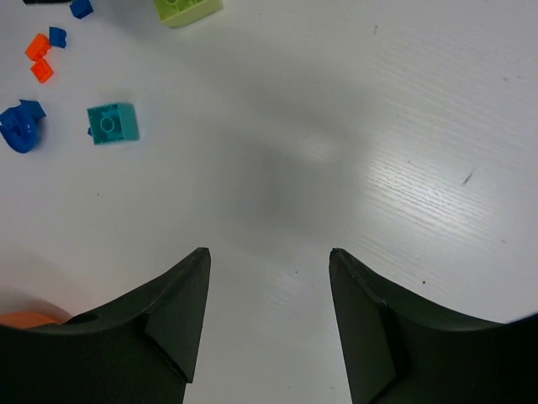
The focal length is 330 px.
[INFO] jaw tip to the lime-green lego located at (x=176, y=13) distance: 8 inches
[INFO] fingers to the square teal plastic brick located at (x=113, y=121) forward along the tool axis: 6 inches
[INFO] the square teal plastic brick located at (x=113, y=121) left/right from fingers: 5 inches left
